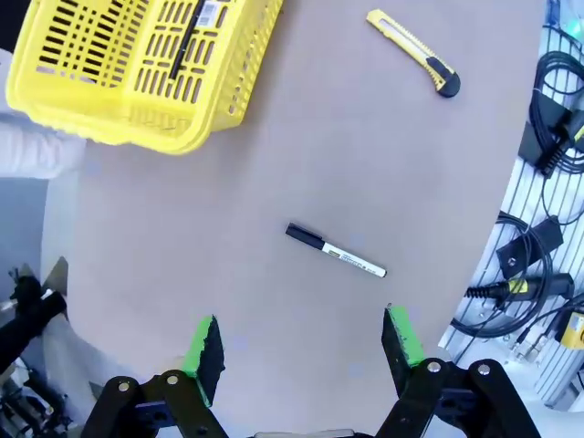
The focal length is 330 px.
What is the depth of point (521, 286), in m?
0.488
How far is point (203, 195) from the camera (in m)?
0.424
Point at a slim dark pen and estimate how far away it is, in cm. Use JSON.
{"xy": [179, 57], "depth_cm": 37.9}
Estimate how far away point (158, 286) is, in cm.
46.0
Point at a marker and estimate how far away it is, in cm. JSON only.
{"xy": [295, 232], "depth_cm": 40.5}
